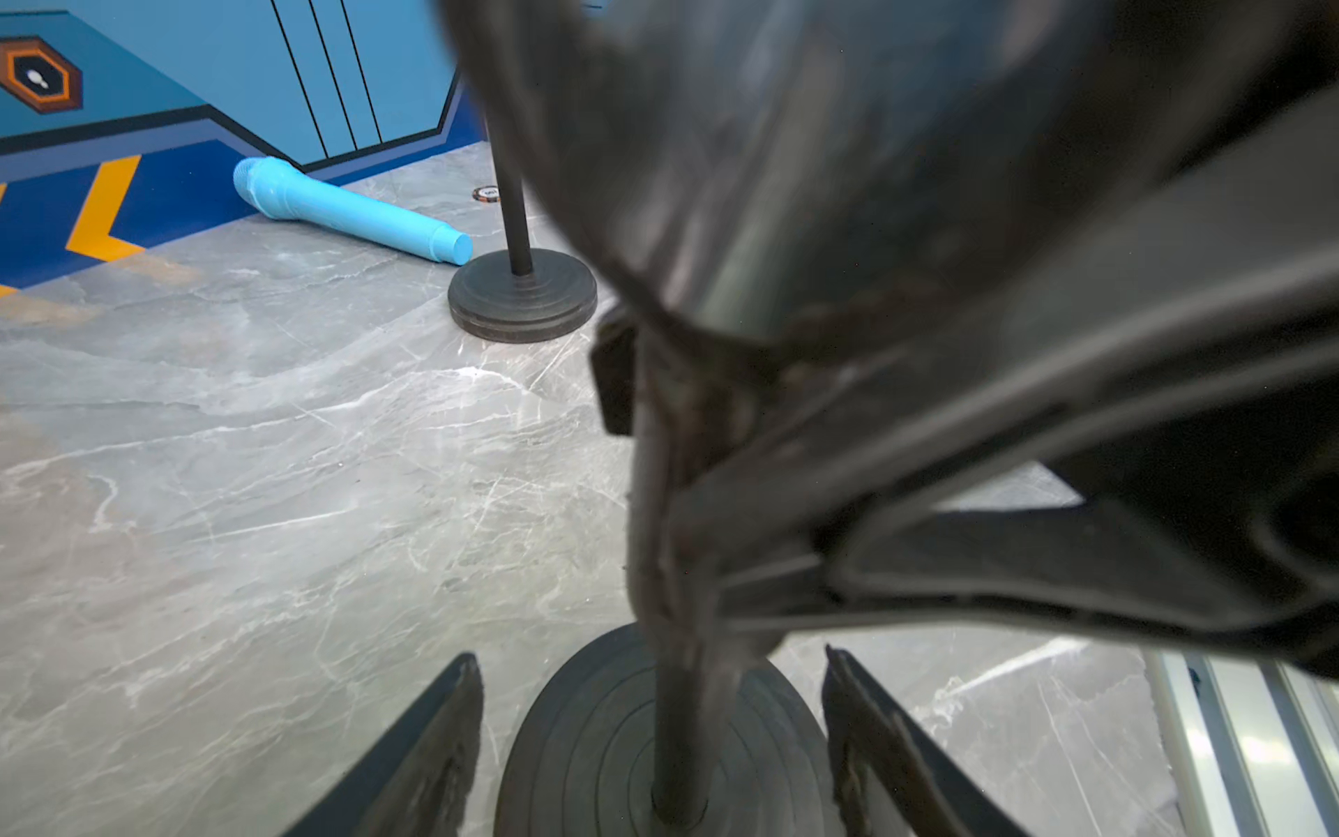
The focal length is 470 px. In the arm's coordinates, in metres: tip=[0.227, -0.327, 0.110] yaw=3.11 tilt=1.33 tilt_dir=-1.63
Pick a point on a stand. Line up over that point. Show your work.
Stand: at (579, 762)
Where the gripper would land: (635, 796)
Error right in the picture ≈ -0.019 m
Error up in the picture ≈ 0.008 m
Picture right, in the arm's axes = (cos(yaw), sin(yaw)) = (cos(3.11), sin(3.11)) = (-1.000, 0.032)
Picture up, in the arm's axes = (-sin(yaw), cos(yaw)) = (-0.032, -1.000)
Move = error right × picture right + error up × picture up = -0.019 × (-1.000, 0.032) + 0.008 × (-0.032, -1.000) = (0.019, -0.009) m
Goal = tip + move = (0.227, -0.327) + (0.019, -0.009) = (0.246, -0.336) m
Distance to move = √(0.019² + (-0.009)²) = 0.021 m
Lined up before moving (within 0.02 m)? 0.021 ≥ 0.02, so no
